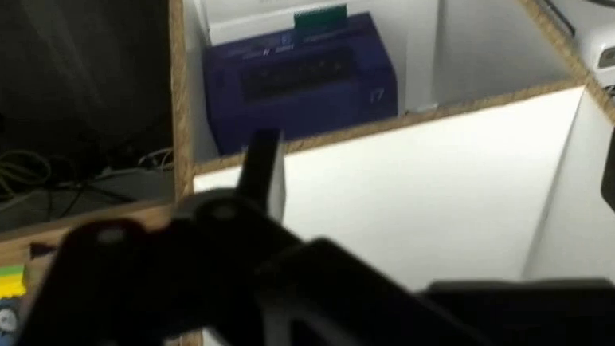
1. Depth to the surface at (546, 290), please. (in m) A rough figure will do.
0.09
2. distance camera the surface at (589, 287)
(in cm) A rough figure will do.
9
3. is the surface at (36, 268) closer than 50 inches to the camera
Yes
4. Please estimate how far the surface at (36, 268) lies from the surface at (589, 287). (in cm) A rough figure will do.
102
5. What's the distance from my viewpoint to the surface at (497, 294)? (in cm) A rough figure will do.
9
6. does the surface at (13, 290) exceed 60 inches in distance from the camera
No
